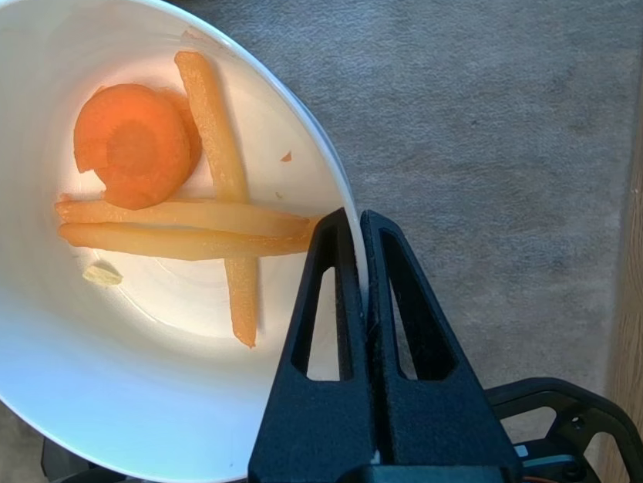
Q: To pick up the scraps, how wide is it across in centimeters? Digits only.
A: 3.4
Q: How far into the scene is the tilted dish, counting from the camera in centimeters? Digits only.
A: 13.8
Q: How much distance separates the camera from the scraps in centimeters? Digits only.
A: 13.6
